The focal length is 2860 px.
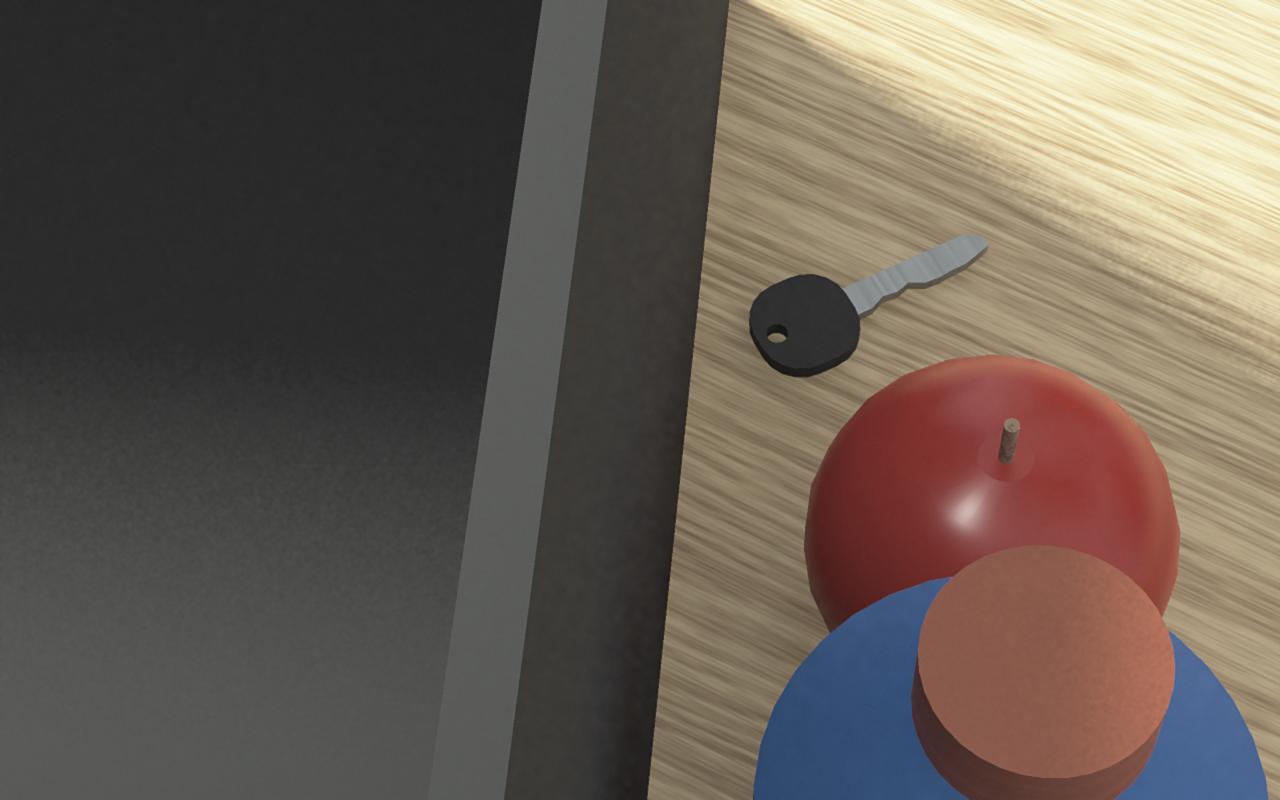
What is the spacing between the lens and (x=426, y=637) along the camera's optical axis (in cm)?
49.6

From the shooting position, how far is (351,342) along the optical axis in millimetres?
526

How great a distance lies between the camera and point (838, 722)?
0.364 meters

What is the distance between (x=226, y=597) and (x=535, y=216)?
0.775 ft

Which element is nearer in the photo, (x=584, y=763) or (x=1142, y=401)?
(x=584, y=763)

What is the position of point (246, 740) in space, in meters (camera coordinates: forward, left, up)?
(0.487, 0.067, -0.058)

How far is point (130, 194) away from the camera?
21.40 inches

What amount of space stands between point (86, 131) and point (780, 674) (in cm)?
17.4

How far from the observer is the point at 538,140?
283 mm

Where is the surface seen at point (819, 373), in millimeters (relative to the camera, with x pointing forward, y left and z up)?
(524, -33, 5)

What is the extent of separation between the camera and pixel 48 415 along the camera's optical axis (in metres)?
0.520

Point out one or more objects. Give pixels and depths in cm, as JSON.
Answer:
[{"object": "key", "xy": [838, 311], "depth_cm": 52.7}]

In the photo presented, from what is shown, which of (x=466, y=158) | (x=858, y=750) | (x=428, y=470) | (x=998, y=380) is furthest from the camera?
(x=466, y=158)

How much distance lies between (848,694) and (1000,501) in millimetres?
89

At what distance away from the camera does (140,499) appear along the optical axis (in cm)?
51.0

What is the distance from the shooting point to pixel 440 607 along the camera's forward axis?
499 millimetres

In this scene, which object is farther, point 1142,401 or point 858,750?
point 1142,401

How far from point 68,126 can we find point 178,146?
0.022 meters
